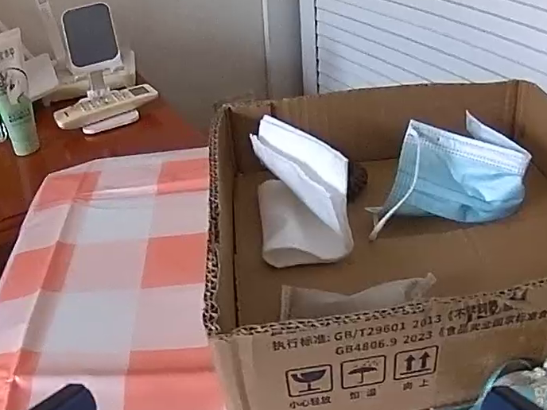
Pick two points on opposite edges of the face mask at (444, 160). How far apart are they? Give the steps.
Actual size: about 6.5 cm
Edge pixels: (439, 128), (454, 221)
Size in pixels = sqrt((454 - 439)^2 + (221 - 128)^2) = 94 px
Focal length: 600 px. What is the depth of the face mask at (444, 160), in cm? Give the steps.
Distance from the camera = focal length * actual size / size in pixels = 600 * 6.5 / 94 = 41.5 cm
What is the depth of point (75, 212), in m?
0.462
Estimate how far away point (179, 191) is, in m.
0.482
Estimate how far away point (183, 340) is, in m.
0.346
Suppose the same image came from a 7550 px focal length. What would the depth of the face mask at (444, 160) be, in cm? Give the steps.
Distance from the camera = focal length * actual size / size in pixels = 7550 * 6.5 / 94 = 522.1 cm
